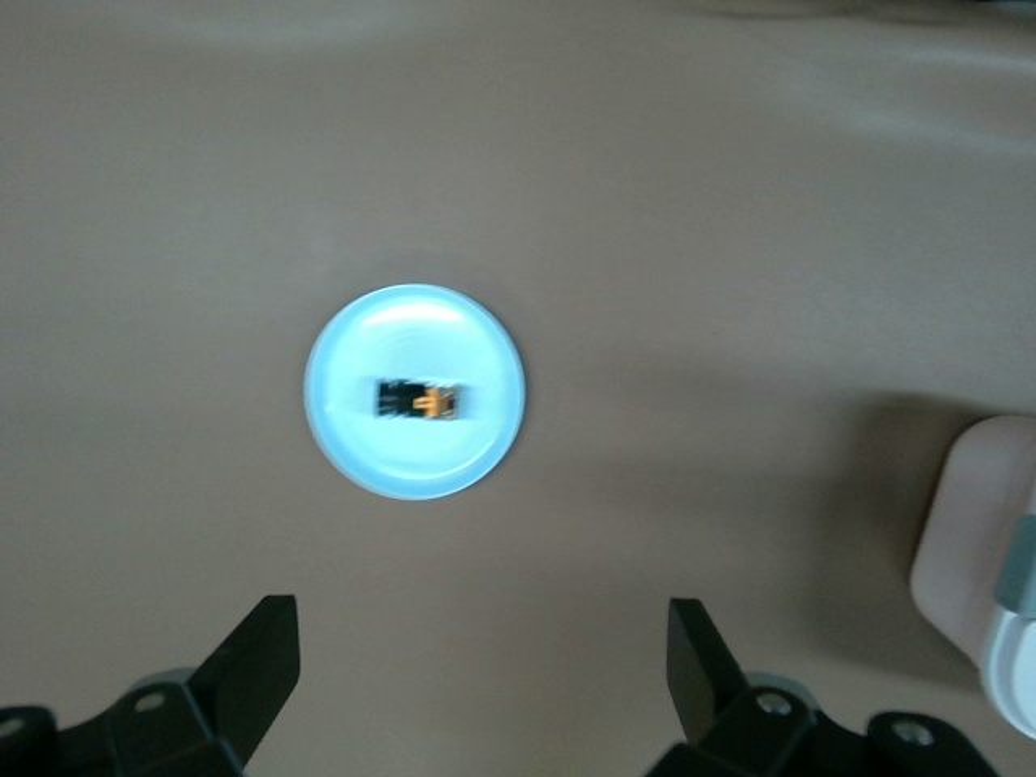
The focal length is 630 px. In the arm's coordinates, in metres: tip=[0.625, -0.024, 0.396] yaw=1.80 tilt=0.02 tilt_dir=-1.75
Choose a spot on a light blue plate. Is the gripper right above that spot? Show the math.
Light blue plate: pixel (418, 332)
Spot straight below the gripper: (521, 430)
Offset right in the image ≈ -0.087 m
Offset up in the image ≈ 0.089 m
Image right, in the arm's axes = (cos(yaw), sin(yaw)) = (cos(1.80), sin(1.80)) = (-0.227, 0.974)
Image up, in the arm's axes = (-sin(yaw), cos(yaw)) = (-0.974, -0.227)
Move = offset right × image right + offset up × image up = -0.087 × (-0.227, 0.974) + 0.089 × (-0.974, -0.227) = (-0.067, -0.105) m
Goal = tip + move = (0.625, -0.024) + (-0.067, -0.105) = (0.558, -0.129) m
Distance to move = √((-0.067)² + (-0.105)²) = 0.125 m
Lined up (within 0.02 m)? 0.125 ≥ 0.02, so no
